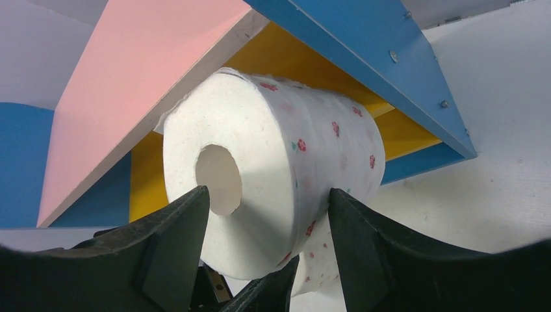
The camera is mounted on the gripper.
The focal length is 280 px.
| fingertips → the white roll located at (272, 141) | 3.8 cm |
